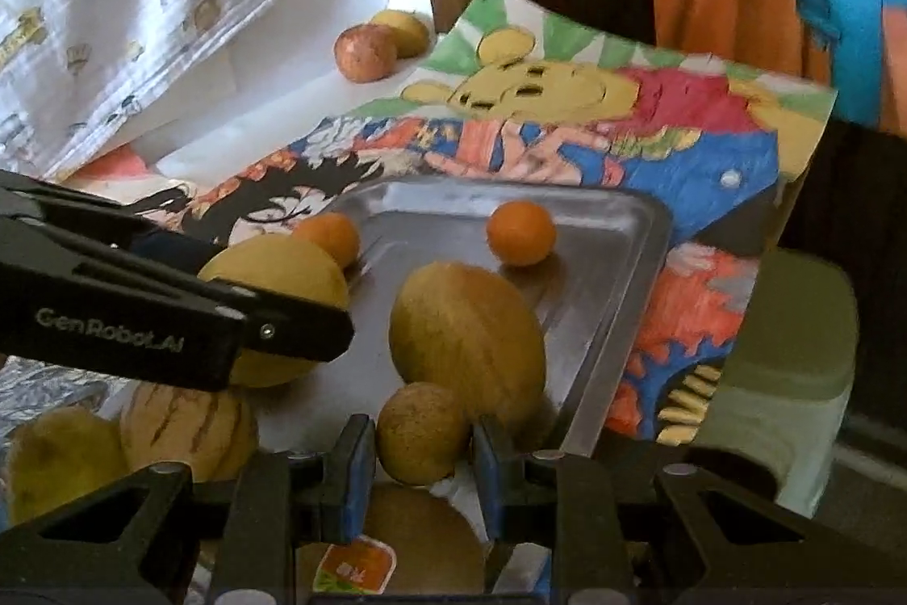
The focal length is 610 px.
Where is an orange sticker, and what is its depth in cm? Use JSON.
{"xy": [365, 565], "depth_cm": 13.1}
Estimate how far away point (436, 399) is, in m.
0.141
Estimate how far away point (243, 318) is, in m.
0.134
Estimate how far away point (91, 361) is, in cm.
11.4
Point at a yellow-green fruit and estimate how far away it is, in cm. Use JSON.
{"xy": [64, 455], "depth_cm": 18.2}
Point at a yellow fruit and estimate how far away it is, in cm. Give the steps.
Pixel: (463, 332)
Edge pixels: (397, 297), (545, 382)
Size in the image = sqrt((545 - 397)^2 + (382 - 297)^2) = 171 px
Actual size: about 6.0 cm
Depth = focal length * actual size / size in the image = 610 * 6.0 / 171 = 21.4 cm
